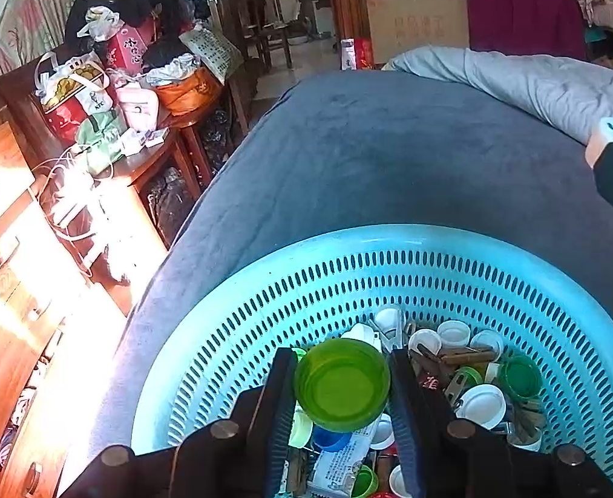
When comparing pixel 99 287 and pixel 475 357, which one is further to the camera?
pixel 99 287

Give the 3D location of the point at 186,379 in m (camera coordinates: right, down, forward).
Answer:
(-0.091, 0.095, 0.253)

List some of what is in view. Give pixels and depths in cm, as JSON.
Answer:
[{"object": "bedspread", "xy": [400, 161], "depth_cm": 62.9}, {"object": "round turquoise perforated basket", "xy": [582, 307], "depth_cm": 21.5}, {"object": "grey quilt", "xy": [582, 89], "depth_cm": 63.7}, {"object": "green cap", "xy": [343, 382], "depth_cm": 10.0}]

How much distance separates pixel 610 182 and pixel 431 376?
24.1 cm

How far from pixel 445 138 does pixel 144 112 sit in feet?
3.731

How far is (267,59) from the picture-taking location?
3.552 meters

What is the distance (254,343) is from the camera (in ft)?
1.029

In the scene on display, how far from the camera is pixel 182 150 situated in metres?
1.363

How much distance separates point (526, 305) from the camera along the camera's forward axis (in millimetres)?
261

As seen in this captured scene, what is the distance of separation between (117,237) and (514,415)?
126.0 cm

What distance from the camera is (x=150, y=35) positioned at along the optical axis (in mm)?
1297

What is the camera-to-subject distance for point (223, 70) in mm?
1647

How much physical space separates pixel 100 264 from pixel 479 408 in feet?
4.083

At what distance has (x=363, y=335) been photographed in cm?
32.0

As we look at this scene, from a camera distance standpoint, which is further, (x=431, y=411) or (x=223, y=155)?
(x=223, y=155)

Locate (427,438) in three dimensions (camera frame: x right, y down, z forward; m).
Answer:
(0.026, 0.041, 0.070)

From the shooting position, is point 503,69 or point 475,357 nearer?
point 475,357

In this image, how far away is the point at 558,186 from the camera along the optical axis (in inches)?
20.15
